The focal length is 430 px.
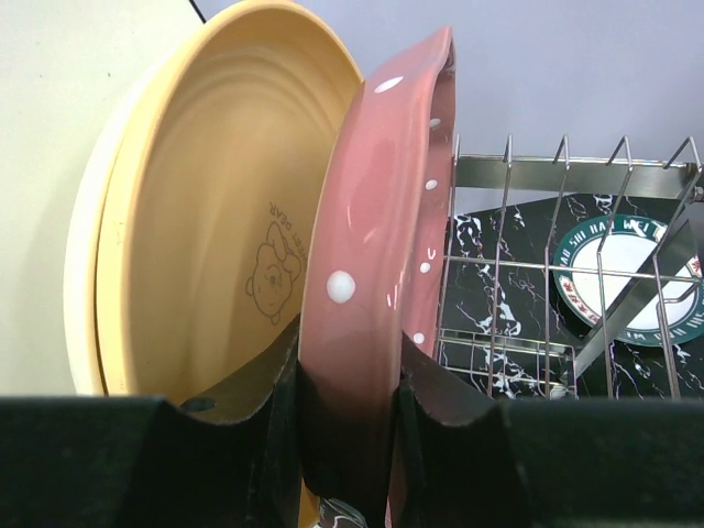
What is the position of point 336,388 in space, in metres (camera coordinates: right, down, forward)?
(-0.004, 0.027, 0.095)

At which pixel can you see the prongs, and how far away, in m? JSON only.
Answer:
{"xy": [507, 187], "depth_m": 0.273}

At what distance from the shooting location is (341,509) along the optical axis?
0.103 meters

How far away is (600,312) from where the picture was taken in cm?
56.4

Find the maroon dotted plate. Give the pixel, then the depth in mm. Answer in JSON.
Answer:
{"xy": [380, 253], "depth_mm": 94}

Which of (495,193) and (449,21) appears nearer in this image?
(449,21)

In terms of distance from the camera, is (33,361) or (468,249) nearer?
(33,361)

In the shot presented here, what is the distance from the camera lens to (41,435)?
32 millimetres

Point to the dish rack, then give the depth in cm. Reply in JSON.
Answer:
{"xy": [572, 171], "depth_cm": 25.6}

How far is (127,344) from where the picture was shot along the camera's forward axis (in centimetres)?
9.6

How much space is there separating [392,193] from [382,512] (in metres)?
0.073

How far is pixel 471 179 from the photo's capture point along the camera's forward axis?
27.9 centimetres

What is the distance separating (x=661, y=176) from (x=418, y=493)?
0.261m

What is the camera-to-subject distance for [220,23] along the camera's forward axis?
118 mm

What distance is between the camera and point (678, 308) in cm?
54.6

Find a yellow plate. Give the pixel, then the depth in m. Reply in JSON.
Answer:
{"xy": [209, 220], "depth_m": 0.158}

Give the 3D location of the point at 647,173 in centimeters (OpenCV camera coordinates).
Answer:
(17.0, -5.5, 24.5)

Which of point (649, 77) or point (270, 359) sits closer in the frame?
point (270, 359)

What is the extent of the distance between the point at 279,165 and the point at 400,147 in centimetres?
10.3

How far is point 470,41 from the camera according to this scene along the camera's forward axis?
1.457ft
